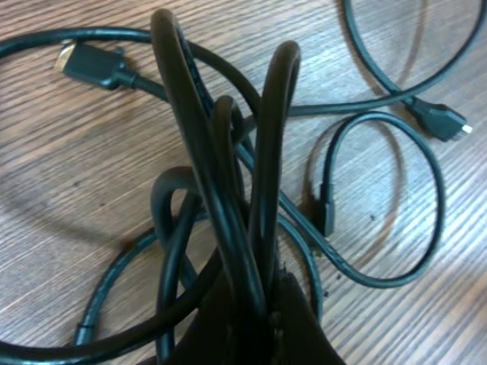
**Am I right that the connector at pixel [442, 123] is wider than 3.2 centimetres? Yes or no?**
no

